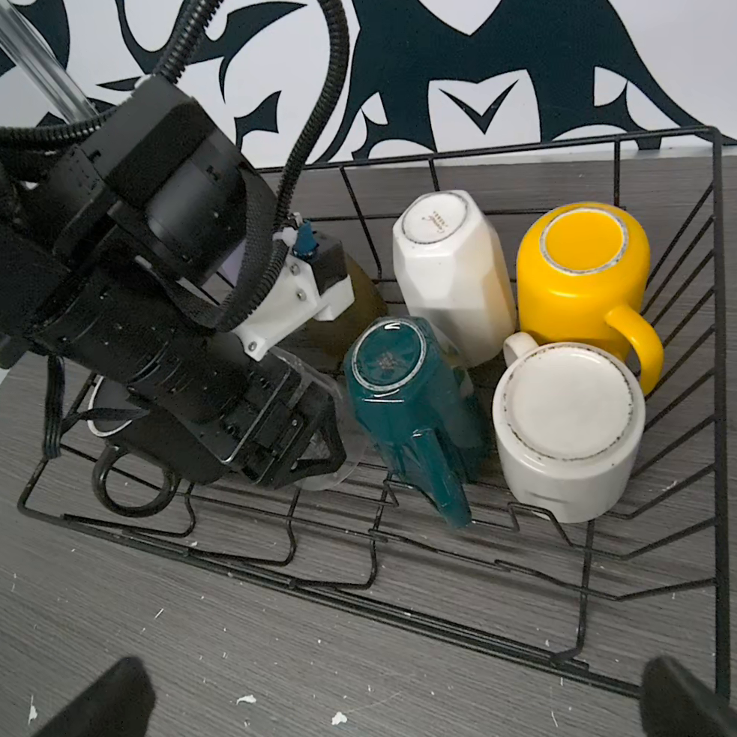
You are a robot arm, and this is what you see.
Exchanging the teal mug at 411,396 with the white mug at 567,393, does the teal mug at 411,396 travel toward the image's left or right side?
right

Suppose the photo is turned upside down. Does the yellow mug at 587,246 end up nearer the top than the white mug at 567,393?
no

Between the yellow mug at 587,246 and the image centre, which has the larger pixel x-coordinate, the object or the centre?
the object

With scissors working up from the picture's bottom, which of the yellow mug at 587,246 or the teal mug at 411,396 do they reach first?
the teal mug

Nudge the white mug at 567,393 a little rightward in the picture: are the teal mug at 411,396 and the white mug at 567,393 then closer together or further apart?
further apart

